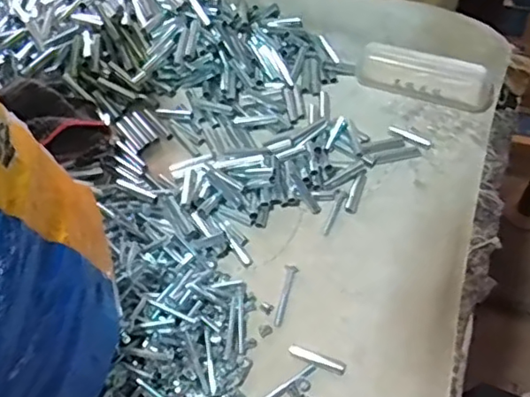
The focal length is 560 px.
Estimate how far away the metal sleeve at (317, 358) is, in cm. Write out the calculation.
Opposite edges: (288, 349), (345, 370)
Actual size ≈ 5.0 cm
Size in pixels = √((345 − 288)² + (370 − 349)²) = 61 px
Distance = focal length × actual size ÷ size in pixels = 560 × 5.0 ÷ 61 = 45.9 cm
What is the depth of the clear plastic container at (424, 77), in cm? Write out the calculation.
Opposite edges: (359, 61), (493, 92)
Actual size ≈ 14.7 cm
Size in pixels = √((493 − 359)² + (92 − 61)²) = 138 px
Distance = focal length × actual size ÷ size in pixels = 560 × 14.7 ÷ 138 = 59.7 cm
